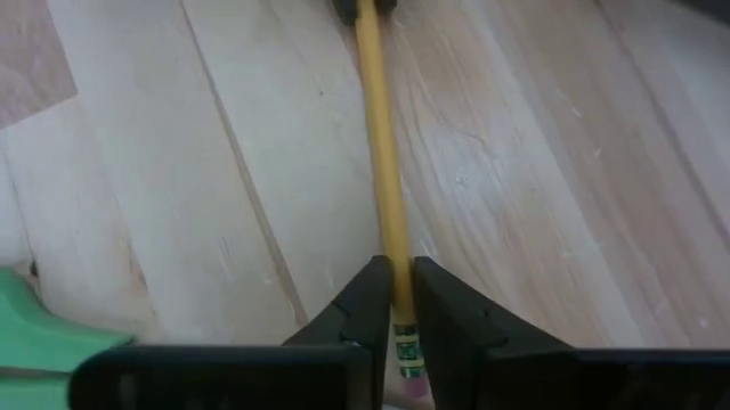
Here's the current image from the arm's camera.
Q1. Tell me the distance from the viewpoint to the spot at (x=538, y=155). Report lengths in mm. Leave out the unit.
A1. 104

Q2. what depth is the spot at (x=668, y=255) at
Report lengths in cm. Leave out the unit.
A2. 10.0

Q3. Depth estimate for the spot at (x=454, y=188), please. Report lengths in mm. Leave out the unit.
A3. 105

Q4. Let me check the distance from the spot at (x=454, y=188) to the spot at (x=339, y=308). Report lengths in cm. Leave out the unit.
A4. 5.1

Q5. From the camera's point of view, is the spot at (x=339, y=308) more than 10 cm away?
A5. No

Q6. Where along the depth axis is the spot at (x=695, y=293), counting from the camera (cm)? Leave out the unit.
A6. 9.9

